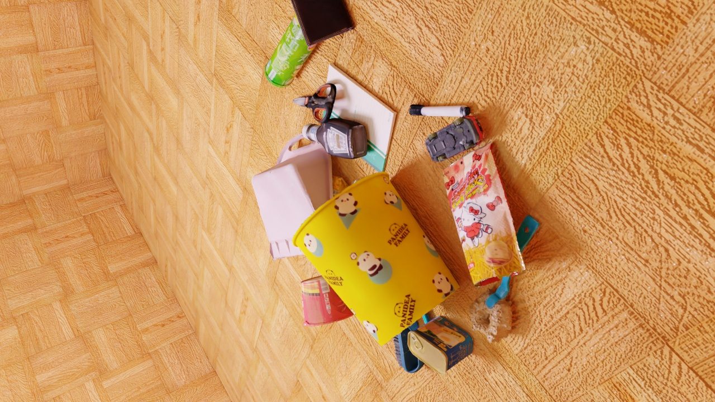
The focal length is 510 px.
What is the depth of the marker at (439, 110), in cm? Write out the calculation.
Opposite edges: (409, 110), (470, 111)
Physical size across the line of sight ≈ 10.3 cm
Size in pixels = sqrt((470 - 409)^2 + (111 - 110)^2) = 61 px
Distance = focal length * physical size / size in pixels = 510 * 10.3 / 61 = 86.1 cm
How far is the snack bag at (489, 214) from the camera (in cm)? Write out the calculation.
Opposite edges: (464, 155), (500, 279)
Physical size across the line of sight ≈ 20.4 cm
Size in pixels = sqrt((500 - 464)^2 + (279 - 155)^2) = 129 px
Distance = focal length * physical size / size in pixels = 510 * 20.4 / 129 = 80.7 cm
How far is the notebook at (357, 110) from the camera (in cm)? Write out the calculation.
Opposite edges: (330, 64), (381, 171)
Physical size across the line of sight ≈ 24.4 cm
Size in pixels = sqrt((381 - 330)^2 + (171 - 64)^2) = 119 px
Distance = focal length * physical size / size in pixels = 510 * 24.4 / 119 = 104.6 cm
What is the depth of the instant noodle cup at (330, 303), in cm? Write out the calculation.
Opposite edges: (303, 313), (353, 313)
Physical size across the line of sight ≈ 12.5 cm
Size in pixels = 353 - 303 = 50 px
Distance = focal length * physical size / size in pixels = 510 * 12.5 / 50 = 127.5 cm
